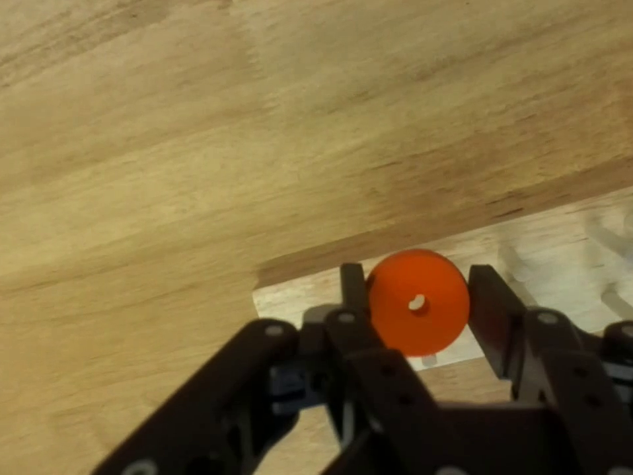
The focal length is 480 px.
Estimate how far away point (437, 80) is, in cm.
19.4
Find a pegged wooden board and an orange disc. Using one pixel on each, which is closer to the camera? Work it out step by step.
Pegged wooden board: at (574, 268), depth ≈ 19.2 cm
Orange disc: at (419, 296), depth ≈ 16.9 cm
Comparison: 16.9 < 19.2
Answer: orange disc
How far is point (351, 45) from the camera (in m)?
0.196
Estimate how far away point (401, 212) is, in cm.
20.7
